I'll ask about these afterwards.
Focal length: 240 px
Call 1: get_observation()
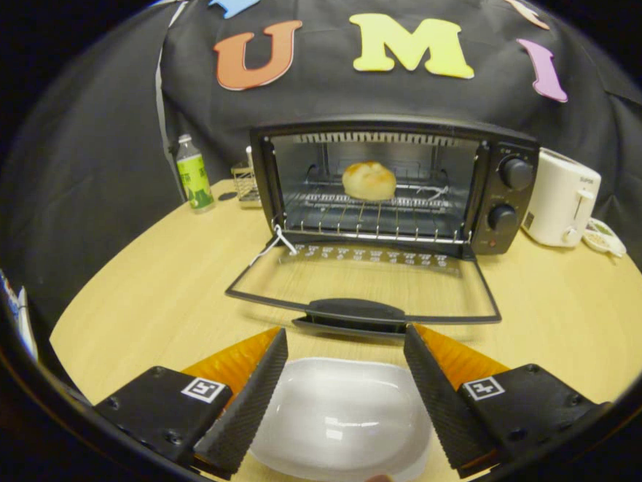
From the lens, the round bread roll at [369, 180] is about 273 mm away.
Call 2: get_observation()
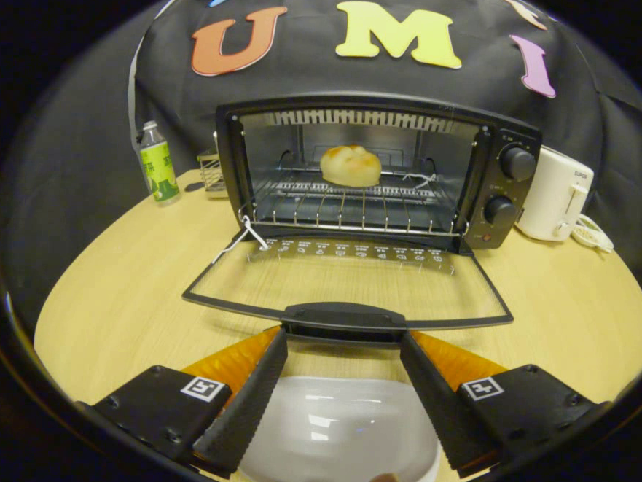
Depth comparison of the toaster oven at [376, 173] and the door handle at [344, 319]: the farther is the toaster oven.
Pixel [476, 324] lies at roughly 123 mm from the camera.
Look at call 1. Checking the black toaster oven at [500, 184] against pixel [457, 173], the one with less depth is the black toaster oven at [500, 184].
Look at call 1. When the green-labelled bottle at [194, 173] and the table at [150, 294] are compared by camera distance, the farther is the green-labelled bottle.
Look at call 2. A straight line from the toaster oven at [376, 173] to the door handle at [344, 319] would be 183 mm long.
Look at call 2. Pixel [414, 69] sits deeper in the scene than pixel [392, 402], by 290 mm.
